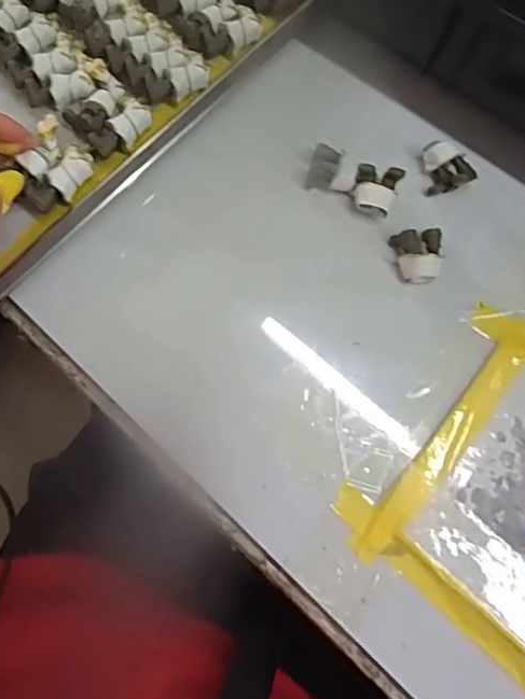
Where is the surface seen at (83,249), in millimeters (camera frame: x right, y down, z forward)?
(-104, -60, 348)

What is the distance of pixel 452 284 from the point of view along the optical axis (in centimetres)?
35.2

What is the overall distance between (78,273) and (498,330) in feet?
0.760

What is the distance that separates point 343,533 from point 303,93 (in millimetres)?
240

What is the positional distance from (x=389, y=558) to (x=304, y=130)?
227mm

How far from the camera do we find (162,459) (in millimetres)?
340

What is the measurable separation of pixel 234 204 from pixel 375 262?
0.087m

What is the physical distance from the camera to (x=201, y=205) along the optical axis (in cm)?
35.8

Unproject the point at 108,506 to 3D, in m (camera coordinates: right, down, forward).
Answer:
(-0.123, 0.115, 0.517)

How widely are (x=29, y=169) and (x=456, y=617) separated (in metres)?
0.310

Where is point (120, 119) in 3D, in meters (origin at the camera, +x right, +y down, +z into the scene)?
(-0.083, -0.134, 0.335)

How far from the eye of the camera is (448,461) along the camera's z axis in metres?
0.338

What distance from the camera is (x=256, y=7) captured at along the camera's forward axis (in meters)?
0.357

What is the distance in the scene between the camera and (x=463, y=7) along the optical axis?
0.339m

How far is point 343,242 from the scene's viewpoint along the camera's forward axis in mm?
357

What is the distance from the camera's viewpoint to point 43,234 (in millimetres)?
334

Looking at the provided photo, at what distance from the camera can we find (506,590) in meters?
0.332
